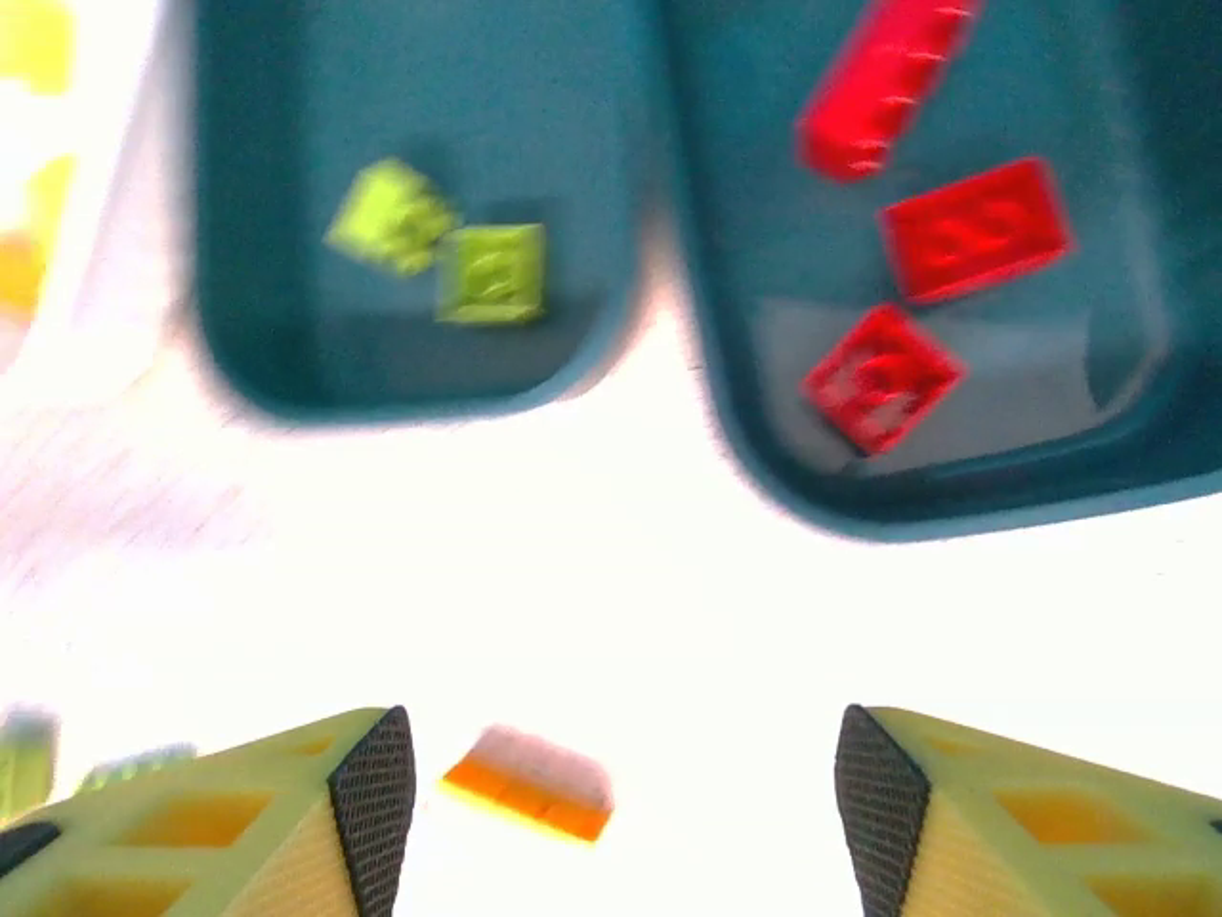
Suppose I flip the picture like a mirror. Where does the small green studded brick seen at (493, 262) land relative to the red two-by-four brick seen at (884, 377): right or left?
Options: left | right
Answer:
right
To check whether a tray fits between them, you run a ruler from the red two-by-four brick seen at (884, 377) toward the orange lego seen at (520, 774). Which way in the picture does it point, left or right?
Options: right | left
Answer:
left
